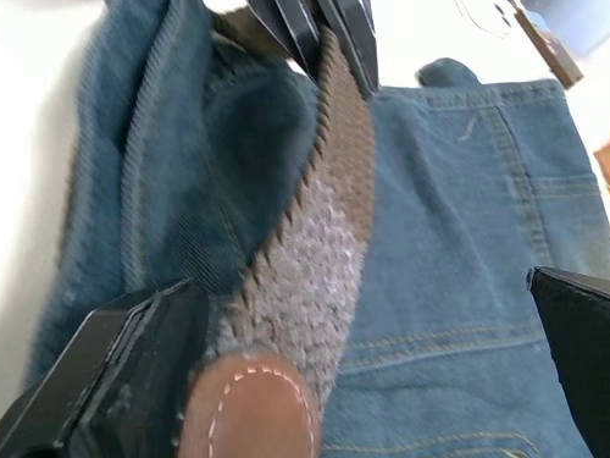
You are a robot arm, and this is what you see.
| depth order the belt located at [317, 253] vs the spot at pixel [288, 434] - farther | the belt located at [317, 253] |
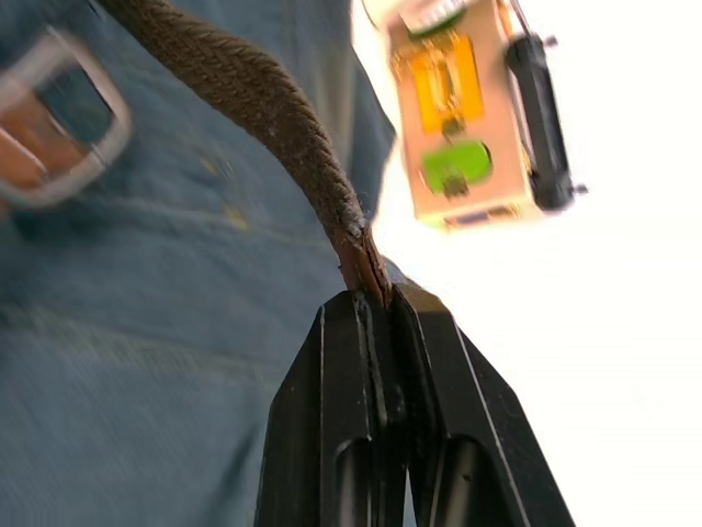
| depth order the strap located at [252, 99] vs the spot at pixel [616, 303] - farther | the spot at pixel [616, 303] |
